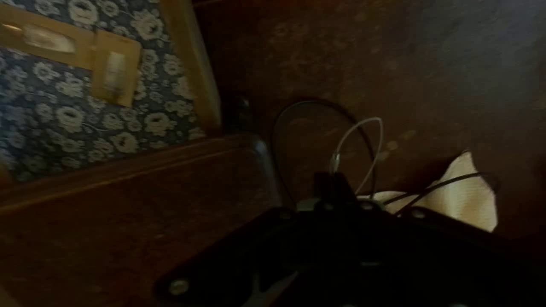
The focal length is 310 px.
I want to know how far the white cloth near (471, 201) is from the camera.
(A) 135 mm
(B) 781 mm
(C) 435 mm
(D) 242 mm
(C) 435 mm
